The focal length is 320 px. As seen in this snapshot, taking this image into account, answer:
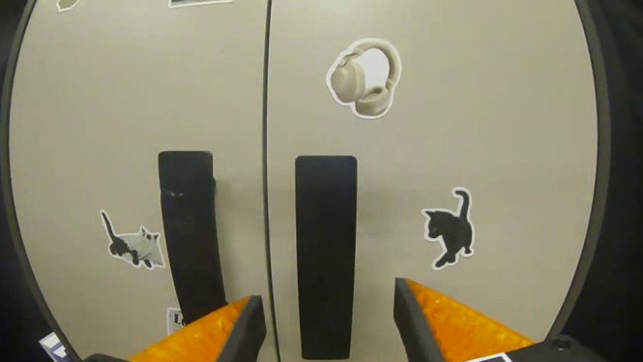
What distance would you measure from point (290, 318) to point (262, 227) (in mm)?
81

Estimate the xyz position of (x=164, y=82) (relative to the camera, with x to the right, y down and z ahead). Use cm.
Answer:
(-10.1, -7.0, 17.1)

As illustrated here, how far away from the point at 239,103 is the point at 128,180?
0.099 metres

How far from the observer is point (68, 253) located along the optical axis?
0.193m

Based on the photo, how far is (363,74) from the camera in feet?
0.563

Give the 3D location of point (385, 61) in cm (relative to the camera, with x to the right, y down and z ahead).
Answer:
(3.9, -8.1, 17.0)

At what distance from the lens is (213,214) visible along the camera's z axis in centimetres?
15.2

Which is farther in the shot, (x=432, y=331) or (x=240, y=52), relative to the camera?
(x=240, y=52)

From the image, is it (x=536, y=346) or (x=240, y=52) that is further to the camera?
(x=240, y=52)

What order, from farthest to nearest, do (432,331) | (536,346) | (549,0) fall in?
(549,0) > (432,331) > (536,346)

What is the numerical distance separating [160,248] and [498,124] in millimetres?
247

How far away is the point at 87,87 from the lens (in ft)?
0.556

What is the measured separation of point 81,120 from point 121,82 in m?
0.048

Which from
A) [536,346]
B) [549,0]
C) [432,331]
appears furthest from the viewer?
[549,0]

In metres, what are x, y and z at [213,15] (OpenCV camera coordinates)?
(-0.070, -0.120, 0.164)

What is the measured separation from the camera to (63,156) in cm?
17.8

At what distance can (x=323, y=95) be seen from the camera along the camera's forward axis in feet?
0.570

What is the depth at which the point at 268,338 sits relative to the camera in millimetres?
205

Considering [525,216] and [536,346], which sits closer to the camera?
[536,346]

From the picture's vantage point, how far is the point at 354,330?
0.671 feet

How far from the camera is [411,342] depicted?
0.106m

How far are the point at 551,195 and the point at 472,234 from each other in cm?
7.4

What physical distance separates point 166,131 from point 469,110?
19.2cm
